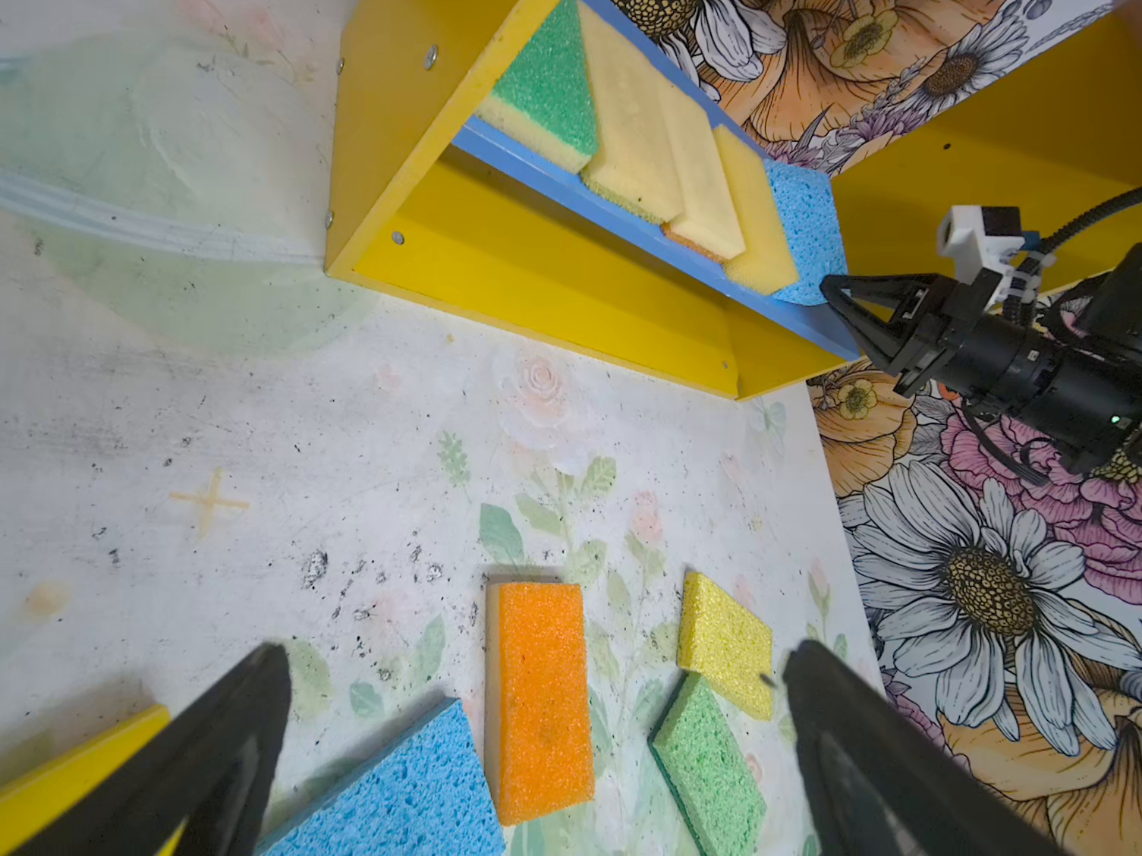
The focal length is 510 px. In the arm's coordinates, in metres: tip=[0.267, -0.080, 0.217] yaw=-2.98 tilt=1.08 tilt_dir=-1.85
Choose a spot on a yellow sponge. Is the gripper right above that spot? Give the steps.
Yellow sponge: at (723, 636)
Where the gripper would land: (253, 668)
Error right in the image ~ 0.370 m
Error up in the image ~ 0.016 m
Image right, in the arm's axes = (cos(yaw), sin(yaw)) = (cos(-2.98), sin(-2.98)) = (-0.987, -0.161)
Image up, in the arm's axes = (-sin(yaw), cos(yaw)) = (0.161, -0.987)
Move = error right * image right + error up * image up = 0.370 * (-0.987, -0.161) + 0.016 * (0.161, -0.987) = (-0.363, -0.075) m
New position = tip + move = (0.267, -0.080) + (-0.363, -0.075) = (-0.096, -0.155) m
Length of the move = sqrt((-0.363)**2 + (-0.075)**2) = 0.371 m
Lined up (within 0.02 m)? 0.371 >= 0.02, so no
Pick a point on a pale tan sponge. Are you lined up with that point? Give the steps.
Pale tan sponge: at (627, 174)
Where the gripper would land: (253, 668)
Error right in the image ~ 0.100 m
Error up in the image ~ 0.222 m
Image right, in the arm's axes = (cos(yaw), sin(yaw)) = (cos(-2.98), sin(-2.98)) = (-0.987, -0.161)
Image up, in the arm's axes = (-sin(yaw), cos(yaw)) = (0.161, -0.987)
Move = error right * image right + error up * image up = 0.100 * (-0.987, -0.161) + 0.222 * (0.161, -0.987) = (-0.063, -0.235) m
New position = tip + move = (0.267, -0.080) + (-0.063, -0.235) = (0.204, -0.315) m
Length of the move = sqrt((-0.063)**2 + (-0.235)**2) = 0.243 m
Lined up (within 0.02 m)? 0.243 >= 0.02, so no
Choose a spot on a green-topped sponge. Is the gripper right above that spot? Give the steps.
Green-topped sponge: at (698, 753)
Where the gripper would land: (253, 668)
Error right in the image ~ 0.315 m
Error up in the image ~ -0.059 m
Image right, in the arm's axes = (cos(yaw), sin(yaw)) = (cos(-2.98), sin(-2.98)) = (-0.987, -0.161)
Image up, in the arm's axes = (-sin(yaw), cos(yaw)) = (0.161, -0.987)
Move = error right * image right + error up * image up = 0.315 * (-0.987, -0.161) + (-0.059) * (0.161, -0.987) = (-0.320, 0.008) m
New position = tip + move = (0.267, -0.080) + (-0.320, 0.008) = (-0.053, -0.072) m
Length of the move = sqrt((-0.320)**2 + 0.008**2) = 0.320 m
Lined up (within 0.02 m)? 0.320 >= 0.02, so no
